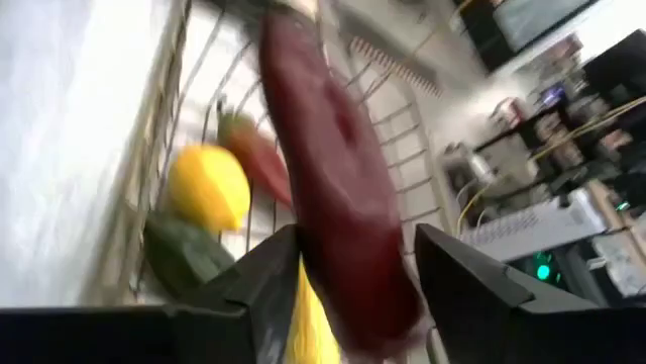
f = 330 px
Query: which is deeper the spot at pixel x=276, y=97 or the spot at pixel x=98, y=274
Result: The spot at pixel x=98, y=274
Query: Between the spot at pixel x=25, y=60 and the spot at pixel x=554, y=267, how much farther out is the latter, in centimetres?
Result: Approx. 193.7 cm
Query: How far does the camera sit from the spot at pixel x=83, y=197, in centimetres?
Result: Approx. 21.7 cm
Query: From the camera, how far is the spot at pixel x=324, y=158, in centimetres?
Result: Approx. 9.8 cm
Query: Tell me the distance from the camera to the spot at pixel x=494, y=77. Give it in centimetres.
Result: Approx. 529.1 cm
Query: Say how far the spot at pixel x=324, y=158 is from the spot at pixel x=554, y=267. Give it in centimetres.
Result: Approx. 263.0 cm
